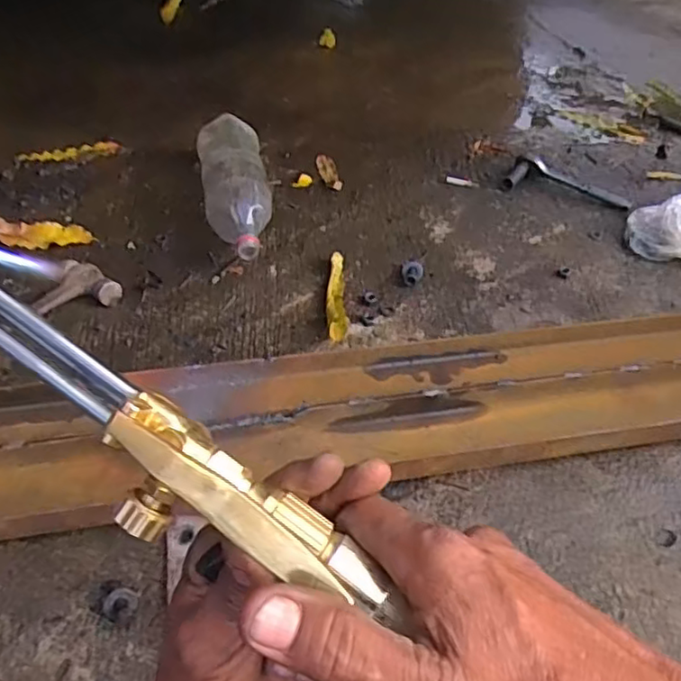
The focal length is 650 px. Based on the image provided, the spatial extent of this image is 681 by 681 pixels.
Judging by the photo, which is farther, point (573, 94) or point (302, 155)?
point (573, 94)

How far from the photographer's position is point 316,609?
0.206 m

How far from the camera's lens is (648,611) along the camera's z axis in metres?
0.581

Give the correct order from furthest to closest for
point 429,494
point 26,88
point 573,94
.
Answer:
point 573,94 > point 26,88 > point 429,494

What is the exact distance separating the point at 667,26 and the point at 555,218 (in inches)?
35.65

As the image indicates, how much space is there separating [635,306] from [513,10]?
1015 millimetres

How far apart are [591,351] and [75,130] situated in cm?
84.5

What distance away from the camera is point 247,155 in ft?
2.922

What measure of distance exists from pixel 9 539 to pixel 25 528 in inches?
0.68

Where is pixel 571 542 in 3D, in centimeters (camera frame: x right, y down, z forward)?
(22.2, 19.4, 62.2)

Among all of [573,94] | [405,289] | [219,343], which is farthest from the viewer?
[573,94]

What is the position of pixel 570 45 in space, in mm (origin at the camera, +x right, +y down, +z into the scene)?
(504, -646, 1421)

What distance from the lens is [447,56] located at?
134.9 centimetres

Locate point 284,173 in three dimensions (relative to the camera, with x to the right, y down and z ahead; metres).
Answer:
(-0.087, -0.259, 1.006)

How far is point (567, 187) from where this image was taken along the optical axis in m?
1.009

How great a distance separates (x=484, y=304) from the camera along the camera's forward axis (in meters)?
0.836

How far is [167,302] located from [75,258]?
0.134 metres

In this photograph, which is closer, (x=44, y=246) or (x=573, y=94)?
(x=44, y=246)

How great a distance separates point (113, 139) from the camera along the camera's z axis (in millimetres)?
1024

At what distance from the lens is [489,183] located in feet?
3.312

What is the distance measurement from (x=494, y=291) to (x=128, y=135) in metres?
0.641

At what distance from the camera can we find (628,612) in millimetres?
580
